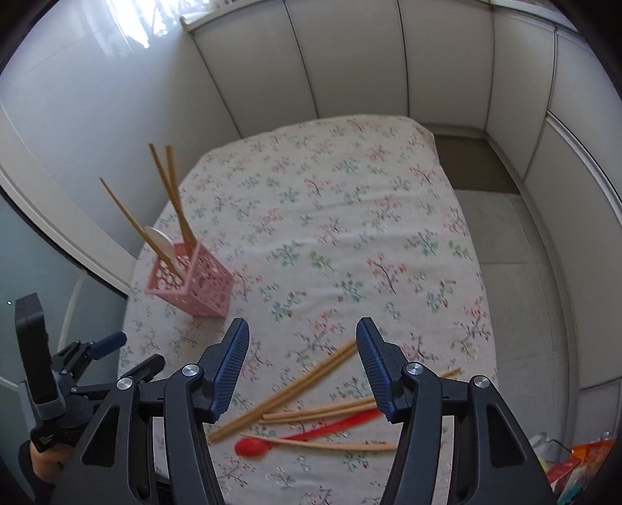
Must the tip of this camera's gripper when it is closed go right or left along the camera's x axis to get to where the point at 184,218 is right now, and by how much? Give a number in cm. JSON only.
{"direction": "left", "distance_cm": 13.5}

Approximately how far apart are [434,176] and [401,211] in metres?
0.111

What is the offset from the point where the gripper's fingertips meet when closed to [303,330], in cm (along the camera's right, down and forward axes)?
(-0.1, 5.0, 16.6)

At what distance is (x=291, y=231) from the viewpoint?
384 millimetres

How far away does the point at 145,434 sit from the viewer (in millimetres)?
54

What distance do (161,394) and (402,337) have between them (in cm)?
26.1

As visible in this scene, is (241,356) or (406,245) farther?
(406,245)

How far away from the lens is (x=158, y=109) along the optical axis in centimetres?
54.8

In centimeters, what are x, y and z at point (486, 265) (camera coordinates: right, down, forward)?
(55.3, 1.0, 56.8)

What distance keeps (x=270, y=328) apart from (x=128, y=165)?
597 millimetres

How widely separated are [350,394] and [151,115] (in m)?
0.859

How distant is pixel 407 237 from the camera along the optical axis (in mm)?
320

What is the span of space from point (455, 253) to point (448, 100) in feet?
2.954

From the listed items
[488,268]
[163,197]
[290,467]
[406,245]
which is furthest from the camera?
[163,197]

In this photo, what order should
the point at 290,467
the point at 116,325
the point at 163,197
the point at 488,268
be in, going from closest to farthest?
the point at 290,467 < the point at 116,325 < the point at 488,268 < the point at 163,197

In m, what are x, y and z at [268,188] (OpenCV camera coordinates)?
(-0.070, -0.147, 0.455)

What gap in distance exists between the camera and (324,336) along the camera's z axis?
0.934ft

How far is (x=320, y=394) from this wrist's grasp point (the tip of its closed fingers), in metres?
0.170

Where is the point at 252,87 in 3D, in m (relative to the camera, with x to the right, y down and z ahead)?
(-0.224, -0.759, 0.817)

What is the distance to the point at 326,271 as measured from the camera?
0.329 m

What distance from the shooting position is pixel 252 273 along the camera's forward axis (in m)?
0.356

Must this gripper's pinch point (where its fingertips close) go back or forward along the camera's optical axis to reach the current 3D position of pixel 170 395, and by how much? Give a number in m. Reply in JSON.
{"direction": "back", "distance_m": 0.068}

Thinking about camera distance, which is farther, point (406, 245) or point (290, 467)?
point (406, 245)

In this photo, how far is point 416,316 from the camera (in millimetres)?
266

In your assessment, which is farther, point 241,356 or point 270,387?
point 270,387

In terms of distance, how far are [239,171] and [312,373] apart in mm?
454

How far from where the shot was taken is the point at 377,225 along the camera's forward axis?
13.74 inches
